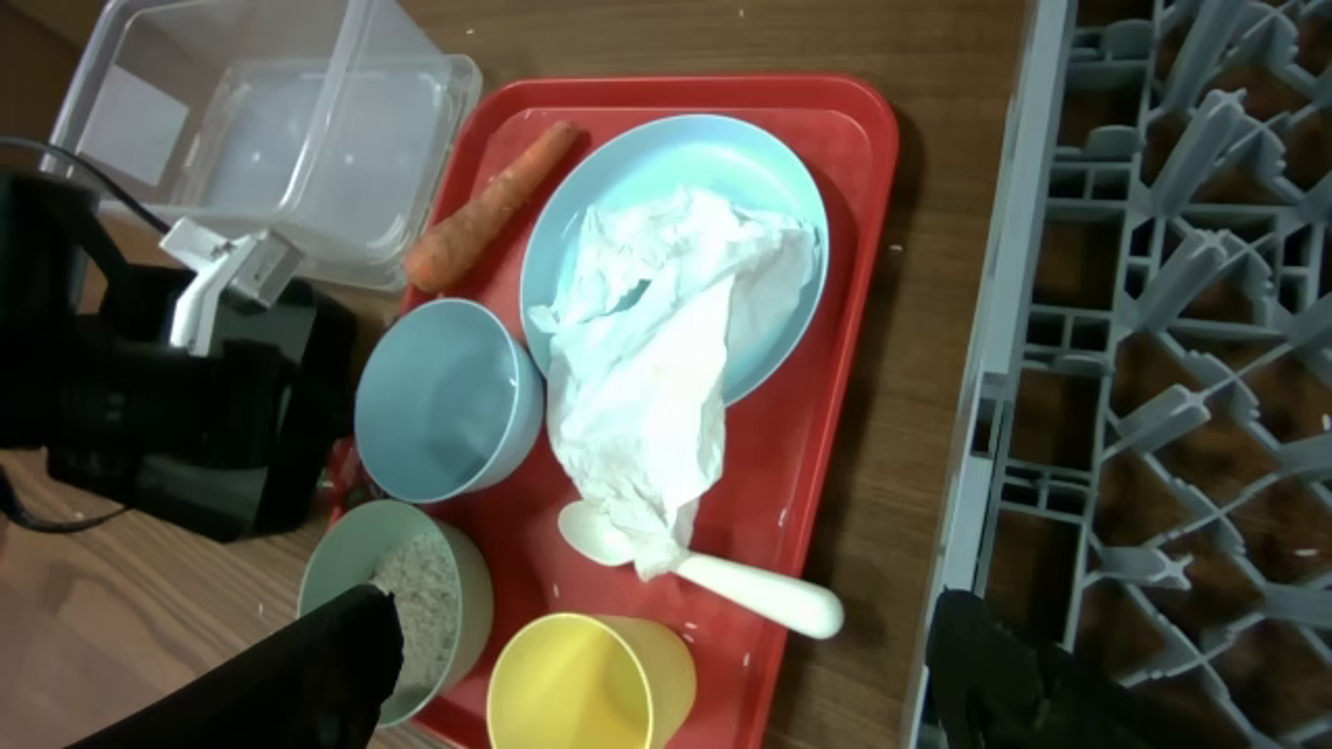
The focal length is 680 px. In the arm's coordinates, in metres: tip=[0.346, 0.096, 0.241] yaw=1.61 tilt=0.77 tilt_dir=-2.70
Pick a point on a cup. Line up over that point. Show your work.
Cup: at (594, 685)
Going straight down, the gripper lands at: (851, 578)
Offset right in the picture ≈ -0.126 m
Offset up in the picture ≈ -0.052 m
Picture right, in the arm's axes = (cos(yaw), sin(yaw)) = (cos(1.61), sin(1.61)) = (-0.039, 0.999)
Picture up, in the arm's axes = (-sin(yaw), cos(yaw)) = (-0.999, -0.039)
Move = offset right × picture right + offset up × picture up = -0.126 × (-0.039, 0.999) + (-0.052) × (-0.999, -0.039) = (0.057, -0.124) m
Goal = tip + move = (0.346, 0.096) + (0.057, -0.124) = (0.403, -0.028) m
Length of the move = √(0.057² + (-0.124)²) = 0.136 m
Lined up before the move (within 0.02 m)? 0.136 ≥ 0.02, so no
